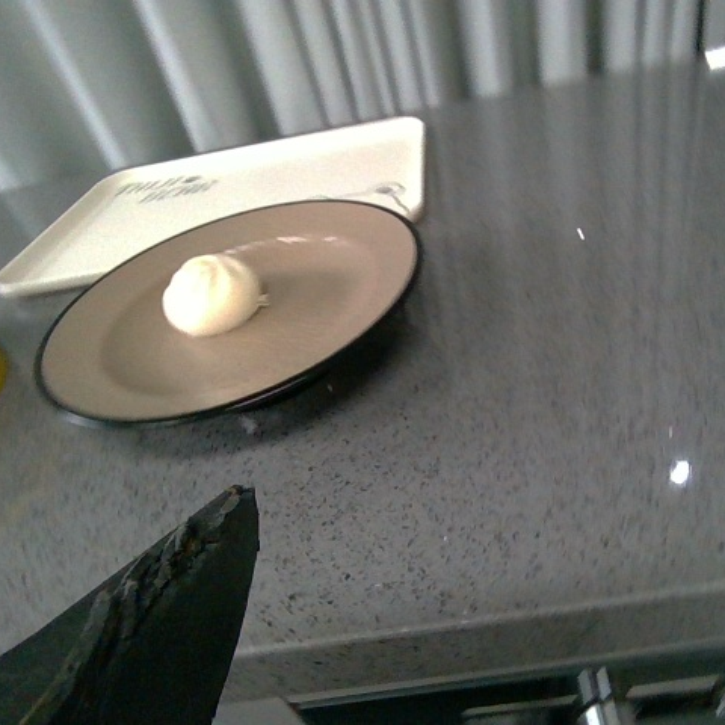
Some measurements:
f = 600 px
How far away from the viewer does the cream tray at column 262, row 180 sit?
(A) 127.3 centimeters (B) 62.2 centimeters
(B)
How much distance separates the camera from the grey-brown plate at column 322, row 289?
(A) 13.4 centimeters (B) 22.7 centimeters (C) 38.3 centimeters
(C)
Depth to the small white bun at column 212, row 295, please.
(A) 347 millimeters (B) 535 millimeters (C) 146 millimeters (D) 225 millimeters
(A)
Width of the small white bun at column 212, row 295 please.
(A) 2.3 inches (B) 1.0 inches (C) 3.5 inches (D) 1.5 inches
(A)
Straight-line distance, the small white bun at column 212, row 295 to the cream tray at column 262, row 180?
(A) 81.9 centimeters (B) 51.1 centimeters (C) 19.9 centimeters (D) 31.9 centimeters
(D)
